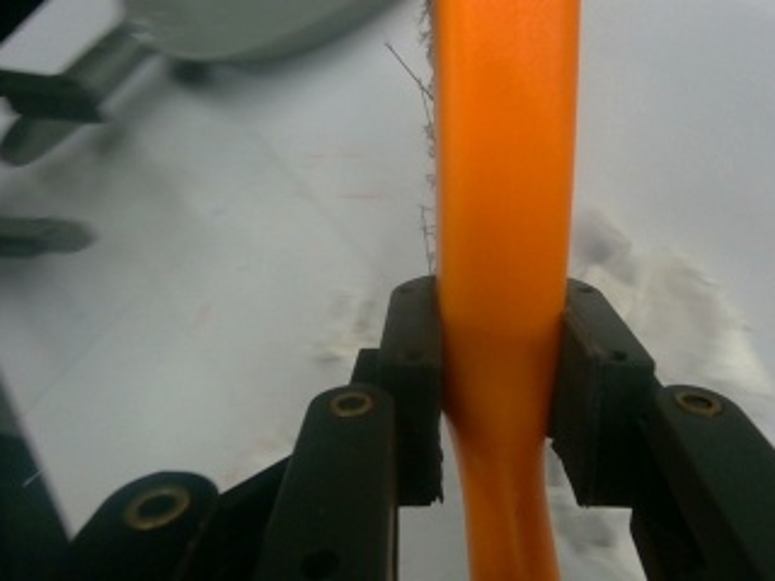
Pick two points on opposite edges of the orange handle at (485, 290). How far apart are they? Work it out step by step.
True span: about 2.2 cm
Edges: (437, 290), (565, 290)
Span in the image = 565 - 437 = 128 px
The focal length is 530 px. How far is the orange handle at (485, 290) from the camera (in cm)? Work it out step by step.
Distance from the camera = focal length * true span / span in the image = 530 * 2.2 / 128 = 9.1 cm
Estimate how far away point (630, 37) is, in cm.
23.4
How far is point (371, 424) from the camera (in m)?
0.07
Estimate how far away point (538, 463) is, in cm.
9.6
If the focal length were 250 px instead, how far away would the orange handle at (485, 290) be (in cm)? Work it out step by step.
Distance from the camera = focal length * true span / span in the image = 250 * 2.2 / 128 = 4.3 cm
